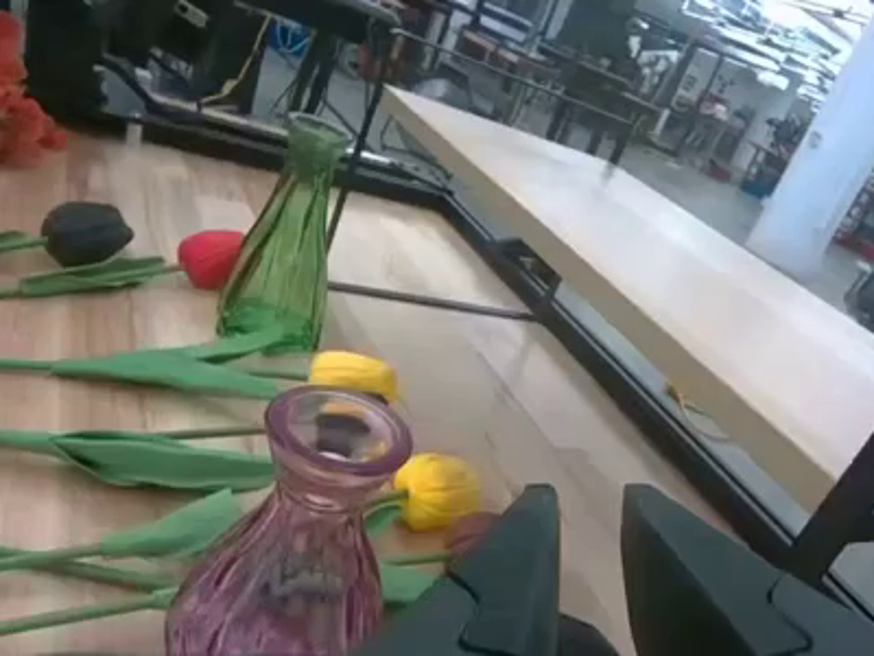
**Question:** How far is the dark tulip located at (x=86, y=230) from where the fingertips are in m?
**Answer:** 0.400 m.

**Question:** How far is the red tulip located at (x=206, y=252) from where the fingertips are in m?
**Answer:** 0.395 m.

